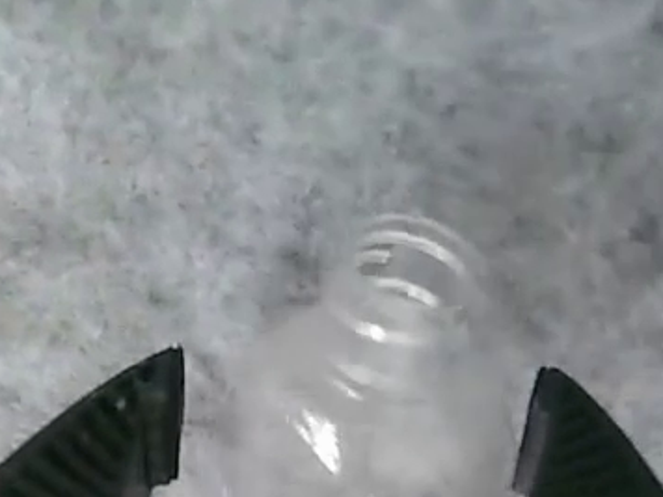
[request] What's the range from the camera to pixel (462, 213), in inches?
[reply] Approximately 4.6 in.
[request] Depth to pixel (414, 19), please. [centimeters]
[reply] I'd say 10.1 cm.
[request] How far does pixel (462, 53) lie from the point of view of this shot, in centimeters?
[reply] Close to 10.2 cm.
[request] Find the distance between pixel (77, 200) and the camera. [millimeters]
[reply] The camera is 123 mm from pixel (77, 200).
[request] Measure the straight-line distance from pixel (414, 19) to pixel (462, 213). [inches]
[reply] approx 1.1 in
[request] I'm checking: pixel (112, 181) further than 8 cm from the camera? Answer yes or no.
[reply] Yes
